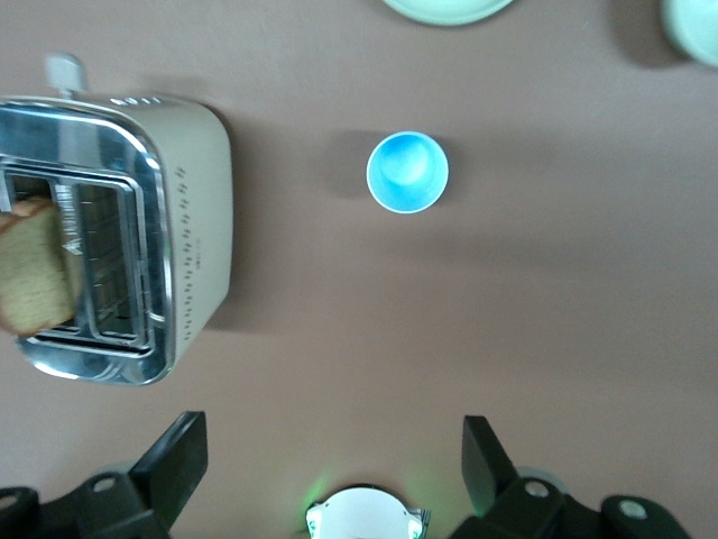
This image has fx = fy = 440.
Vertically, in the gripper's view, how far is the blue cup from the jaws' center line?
0.149 meters up.

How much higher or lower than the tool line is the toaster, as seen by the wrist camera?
0.127 meters up.

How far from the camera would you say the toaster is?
0.324 meters.

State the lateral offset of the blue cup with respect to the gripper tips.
0.059 meters right.

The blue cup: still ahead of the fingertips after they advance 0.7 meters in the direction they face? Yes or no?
No.

